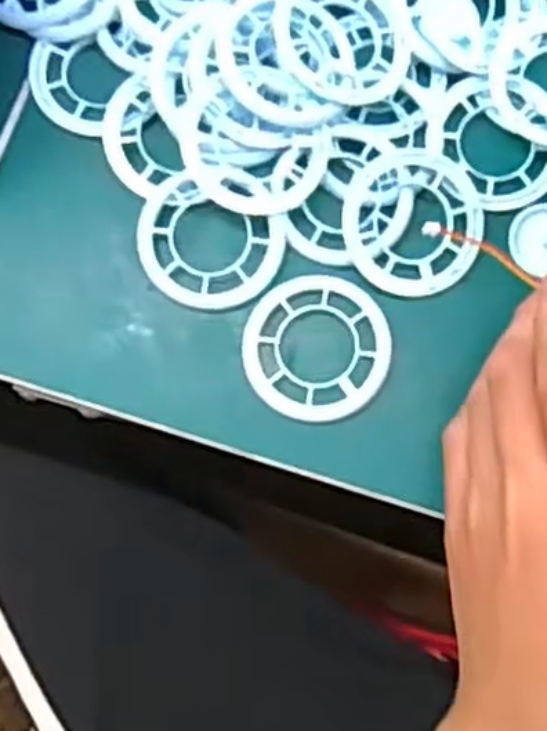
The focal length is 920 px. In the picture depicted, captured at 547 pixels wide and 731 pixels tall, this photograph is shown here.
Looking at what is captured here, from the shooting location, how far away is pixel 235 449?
366 millimetres

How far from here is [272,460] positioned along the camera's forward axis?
36.1 cm

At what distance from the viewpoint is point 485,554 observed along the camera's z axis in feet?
1.003

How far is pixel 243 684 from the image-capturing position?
55.2 centimetres

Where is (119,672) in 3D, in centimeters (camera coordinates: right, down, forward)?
(-8.2, 16.6, 52.9)

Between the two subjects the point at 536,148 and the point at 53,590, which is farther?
the point at 53,590

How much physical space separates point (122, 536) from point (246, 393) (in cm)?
21.4

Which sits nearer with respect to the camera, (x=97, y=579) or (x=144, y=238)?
(x=144, y=238)

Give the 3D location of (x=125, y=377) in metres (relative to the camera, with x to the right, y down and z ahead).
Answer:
(-0.058, 0.004, 0.375)

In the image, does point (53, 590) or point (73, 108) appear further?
point (53, 590)

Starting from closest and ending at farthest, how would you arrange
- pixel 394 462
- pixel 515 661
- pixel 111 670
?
pixel 515 661 < pixel 394 462 < pixel 111 670

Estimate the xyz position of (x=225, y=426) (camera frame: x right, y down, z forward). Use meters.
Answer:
(-0.018, 0.023, 0.366)

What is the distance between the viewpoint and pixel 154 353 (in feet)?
1.226

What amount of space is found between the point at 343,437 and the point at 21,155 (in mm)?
175

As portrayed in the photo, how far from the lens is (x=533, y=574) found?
0.942 ft

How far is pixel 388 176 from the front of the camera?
364 mm

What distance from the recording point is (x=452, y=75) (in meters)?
0.373

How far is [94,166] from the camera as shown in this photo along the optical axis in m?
0.379

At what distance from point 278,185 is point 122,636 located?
290 millimetres

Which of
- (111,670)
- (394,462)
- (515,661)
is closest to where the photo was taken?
(515,661)

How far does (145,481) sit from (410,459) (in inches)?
9.30

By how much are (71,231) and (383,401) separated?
0.143 m

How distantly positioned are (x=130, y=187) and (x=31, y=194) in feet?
0.140
